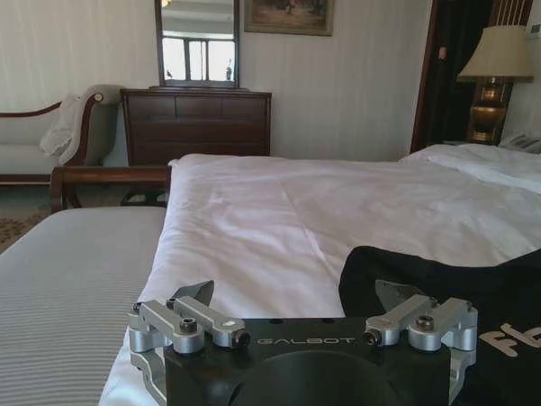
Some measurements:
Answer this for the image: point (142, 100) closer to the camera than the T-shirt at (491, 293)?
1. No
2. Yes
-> 1
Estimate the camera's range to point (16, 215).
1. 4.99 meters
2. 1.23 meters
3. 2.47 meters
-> 3
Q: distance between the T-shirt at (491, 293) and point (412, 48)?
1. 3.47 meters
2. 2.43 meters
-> 1
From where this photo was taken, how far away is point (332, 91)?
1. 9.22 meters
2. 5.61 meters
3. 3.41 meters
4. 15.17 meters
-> 3
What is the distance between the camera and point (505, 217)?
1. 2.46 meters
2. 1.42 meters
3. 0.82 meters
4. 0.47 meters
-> 3
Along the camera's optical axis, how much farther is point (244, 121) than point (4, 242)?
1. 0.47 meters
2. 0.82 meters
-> 2
